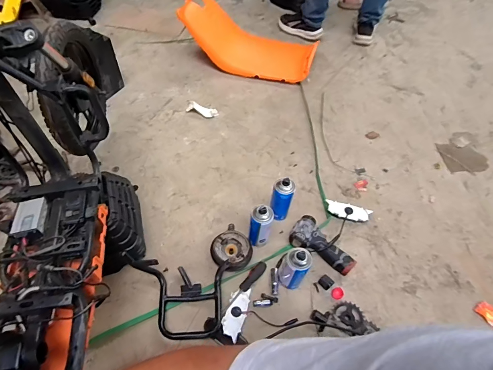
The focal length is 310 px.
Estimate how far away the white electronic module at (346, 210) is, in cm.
104.4
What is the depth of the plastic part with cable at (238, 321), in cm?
87.1
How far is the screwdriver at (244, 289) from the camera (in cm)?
91.4
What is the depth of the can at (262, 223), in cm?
93.9
